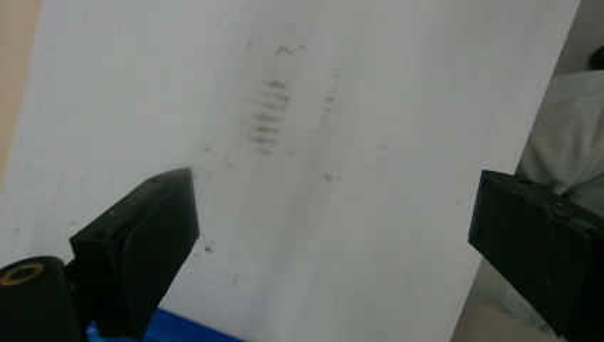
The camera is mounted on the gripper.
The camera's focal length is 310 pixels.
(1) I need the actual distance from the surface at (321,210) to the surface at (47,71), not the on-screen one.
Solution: 32.2cm
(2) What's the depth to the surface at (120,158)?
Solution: 32.2cm
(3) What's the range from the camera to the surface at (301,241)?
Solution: 30.7cm
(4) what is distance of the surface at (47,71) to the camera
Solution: 32.5cm
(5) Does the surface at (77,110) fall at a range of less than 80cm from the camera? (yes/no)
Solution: yes
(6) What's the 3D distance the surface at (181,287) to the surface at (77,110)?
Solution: 21.6cm
